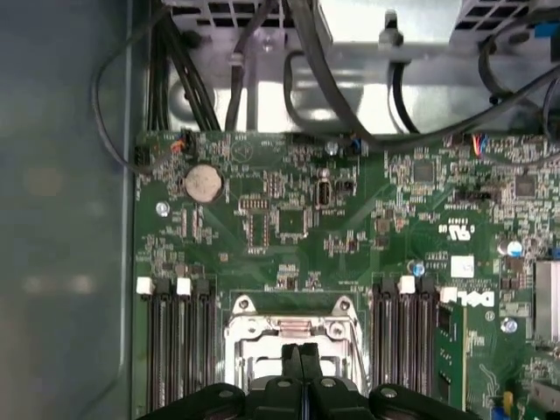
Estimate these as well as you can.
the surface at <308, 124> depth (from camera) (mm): 211
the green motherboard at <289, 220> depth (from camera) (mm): 197
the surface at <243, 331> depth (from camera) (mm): 190
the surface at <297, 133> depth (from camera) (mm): 197
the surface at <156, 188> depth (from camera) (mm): 197
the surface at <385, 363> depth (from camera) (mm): 192
